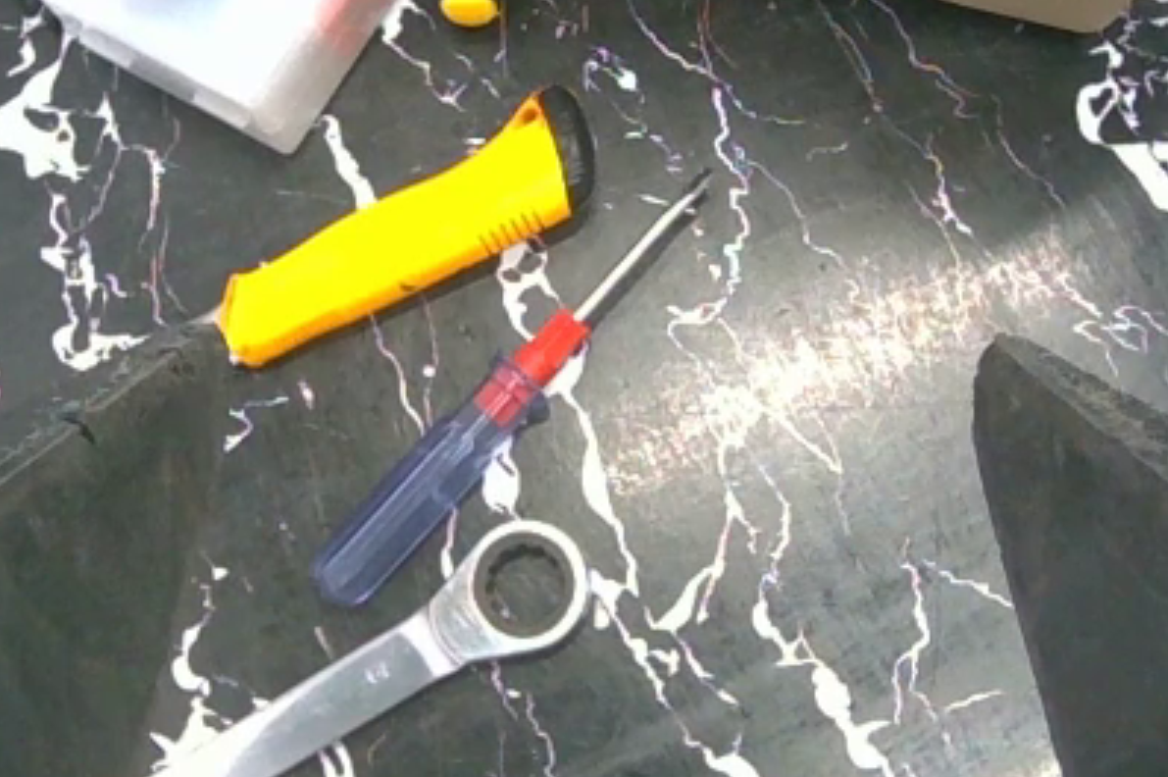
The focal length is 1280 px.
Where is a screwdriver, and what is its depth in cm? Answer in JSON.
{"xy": [425, 490], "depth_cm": 35.7}
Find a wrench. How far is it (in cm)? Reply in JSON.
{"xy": [460, 631], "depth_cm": 34.7}
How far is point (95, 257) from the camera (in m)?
0.401
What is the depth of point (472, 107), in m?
0.411
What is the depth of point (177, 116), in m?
0.416
